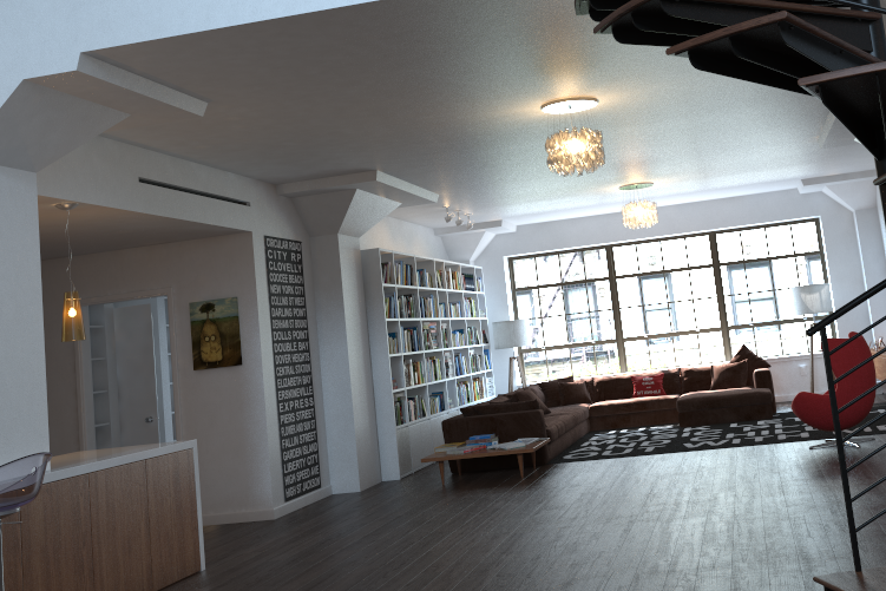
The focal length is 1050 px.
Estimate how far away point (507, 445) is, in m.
10.080
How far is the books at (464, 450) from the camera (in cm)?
1017.7
